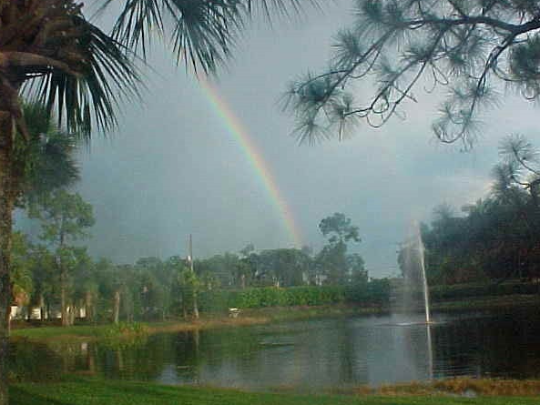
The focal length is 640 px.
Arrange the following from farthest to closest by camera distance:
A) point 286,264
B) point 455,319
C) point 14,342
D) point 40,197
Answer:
point 286,264
point 455,319
point 14,342
point 40,197

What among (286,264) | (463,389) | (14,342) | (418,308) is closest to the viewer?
(463,389)

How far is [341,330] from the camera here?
84.8ft

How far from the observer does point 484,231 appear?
414 centimetres

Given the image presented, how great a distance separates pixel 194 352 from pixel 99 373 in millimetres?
5558

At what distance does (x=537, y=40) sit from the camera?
4366 millimetres

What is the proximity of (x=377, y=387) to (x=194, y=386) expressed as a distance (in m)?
3.21

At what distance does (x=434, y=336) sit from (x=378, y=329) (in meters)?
4.84

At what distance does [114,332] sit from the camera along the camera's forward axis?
2978cm

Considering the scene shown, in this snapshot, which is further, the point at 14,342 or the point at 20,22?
the point at 14,342

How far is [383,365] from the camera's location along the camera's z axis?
1455 cm

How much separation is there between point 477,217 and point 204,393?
624cm

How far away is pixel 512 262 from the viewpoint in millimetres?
4030

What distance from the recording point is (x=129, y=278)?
126ft

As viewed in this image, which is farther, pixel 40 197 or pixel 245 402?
pixel 40 197

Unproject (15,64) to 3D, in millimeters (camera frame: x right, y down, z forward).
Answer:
(-1228, -669, 3089)

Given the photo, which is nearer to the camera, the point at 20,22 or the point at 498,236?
the point at 20,22

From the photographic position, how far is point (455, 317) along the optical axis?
1116 inches

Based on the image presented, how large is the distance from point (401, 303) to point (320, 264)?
3231 cm

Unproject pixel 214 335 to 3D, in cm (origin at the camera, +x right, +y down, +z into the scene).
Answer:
(-250, 598, 2877)

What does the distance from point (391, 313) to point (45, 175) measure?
108 feet

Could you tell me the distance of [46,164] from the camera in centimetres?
1099

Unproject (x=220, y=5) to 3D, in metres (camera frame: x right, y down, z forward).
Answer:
(-0.28, -1.13, 3.65)
